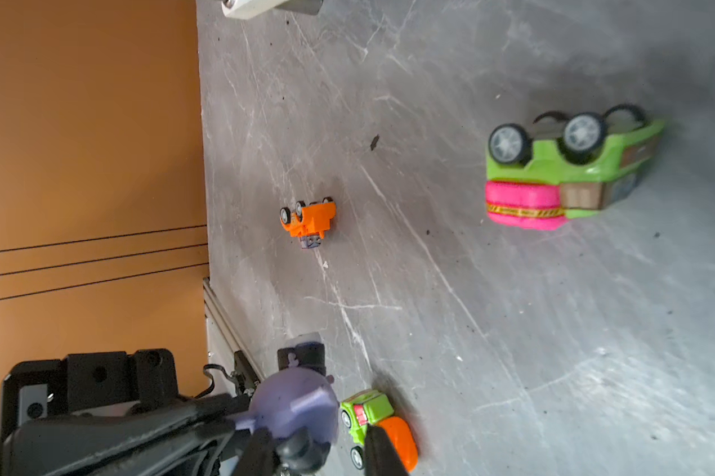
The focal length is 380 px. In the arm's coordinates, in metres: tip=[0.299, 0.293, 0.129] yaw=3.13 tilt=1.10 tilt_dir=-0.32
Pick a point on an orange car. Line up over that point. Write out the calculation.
Orange car: pixel (309, 218)
Going straight down, the gripper lands at: (569, 336)
Error right in the picture ≈ -0.169 m
Error up in the picture ≈ 0.021 m
Picture right, in the arm's axes = (cos(yaw), sin(yaw)) = (cos(3.13), sin(3.13)) = (-1.000, 0.012)
Picture up, in the arm's axes = (-sin(yaw), cos(yaw)) = (-0.012, -1.000)
Move = error right · picture right + error up · picture up = -0.169 · (-1.000, 0.012) + 0.021 · (-0.012, -1.000) = (0.169, -0.023) m
New position = tip + move = (0.299, 0.293) + (0.169, -0.023) = (0.468, 0.270) m
Distance to move = √(0.169² + (-0.023)²) = 0.171 m
Lined up to begin with (within 0.02 m)? 0.171 ≥ 0.02, so no
